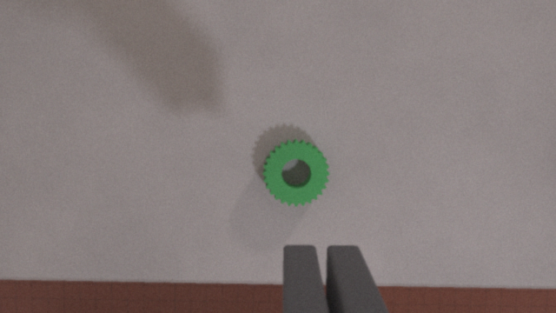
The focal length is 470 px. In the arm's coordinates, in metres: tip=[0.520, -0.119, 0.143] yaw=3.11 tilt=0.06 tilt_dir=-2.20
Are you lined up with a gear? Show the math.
Gear: pixel (295, 189)
Spot straight below the gripper: (299, 213)
Gap right in the image ≈ -0.002 m
Gap up in the image ≈ 0.013 m
Image right, in the arm's axes = (cos(yaw), sin(yaw)) = (cos(3.11), sin(3.11)) = (-1.000, 0.032)
Image up, in the arm's axes = (-sin(yaw), cos(yaw)) = (-0.032, -1.000)
Move = gap right * image right + gap up * image up = -0.002 * (-1.000, 0.032) + 0.013 * (-0.032, -1.000) = (0.002, -0.013) m
Goal = tip + move = (0.520, -0.119) + (0.002, -0.013) = (0.522, -0.132) m
Distance to move = sqrt(0.002^2 + (-0.013)^2) = 0.013 m
Lined up (within 0.02 m)? 0.013 < 0.02, so yes
